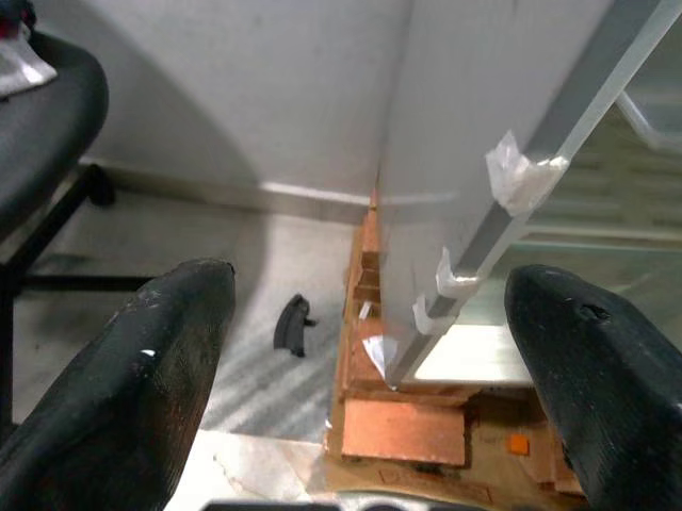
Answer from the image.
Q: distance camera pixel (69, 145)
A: Relative to the camera, pixel (69, 145) sits at a depth of 48.9 centimetres.
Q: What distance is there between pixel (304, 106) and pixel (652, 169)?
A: The real-world distance between pixel (304, 106) and pixel (652, 169) is approximately 51.7 centimetres.
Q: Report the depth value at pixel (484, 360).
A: The z-distance from the camera to pixel (484, 360) is 59.1 centimetres.
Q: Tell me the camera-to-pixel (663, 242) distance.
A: From the lens, pixel (663, 242) is about 41.7 centimetres away.
